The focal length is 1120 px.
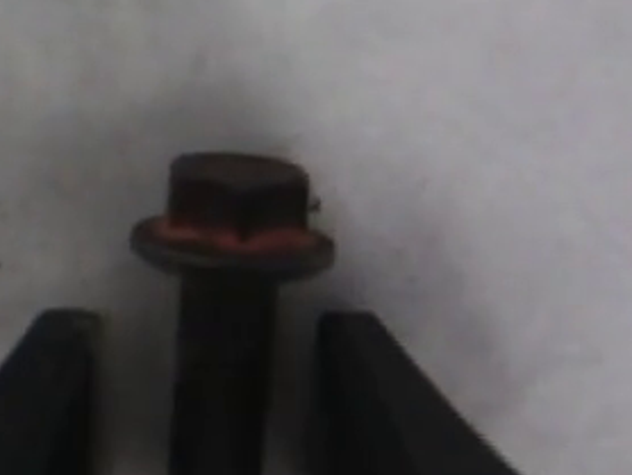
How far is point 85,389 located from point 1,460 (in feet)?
0.064

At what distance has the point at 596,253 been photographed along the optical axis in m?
0.127

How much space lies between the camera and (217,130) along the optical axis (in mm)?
121

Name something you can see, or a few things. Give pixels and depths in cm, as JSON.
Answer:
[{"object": "rusty hex-head bolt", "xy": [230, 330], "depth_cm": 10.8}]

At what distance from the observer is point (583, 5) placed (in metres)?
0.122

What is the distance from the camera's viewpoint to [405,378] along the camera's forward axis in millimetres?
103

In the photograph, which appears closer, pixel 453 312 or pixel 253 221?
pixel 253 221

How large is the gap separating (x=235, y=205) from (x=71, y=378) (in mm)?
21

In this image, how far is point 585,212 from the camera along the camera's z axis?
12.6cm

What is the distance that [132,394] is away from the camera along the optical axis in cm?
12.6

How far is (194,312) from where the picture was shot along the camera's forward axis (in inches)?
4.31

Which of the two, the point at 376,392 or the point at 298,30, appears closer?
the point at 376,392

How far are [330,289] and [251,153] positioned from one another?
1.7 centimetres

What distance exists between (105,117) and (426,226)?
37 millimetres

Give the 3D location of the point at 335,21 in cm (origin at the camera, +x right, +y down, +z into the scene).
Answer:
(0.2, -2.3, 12.0)

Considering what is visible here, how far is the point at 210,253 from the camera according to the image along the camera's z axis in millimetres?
102

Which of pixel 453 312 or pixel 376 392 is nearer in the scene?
pixel 376 392

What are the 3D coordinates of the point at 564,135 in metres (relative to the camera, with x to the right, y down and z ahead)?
(0.026, -0.011, 0.124)
